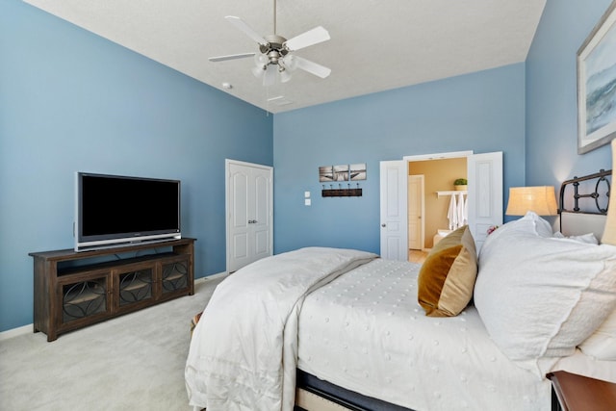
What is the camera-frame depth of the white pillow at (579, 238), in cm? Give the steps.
Opposite edges: (553, 237), (597, 238)
Real size across the line of sight ≈ 21.2 cm
Size in pixels = √((597 − 553)² + (238 − 237)²) = 44 px
Focal length ≈ 270 px
Depth = focal length × real size / size in pixels = 270 × 21.2 / 44 = 130.1 cm
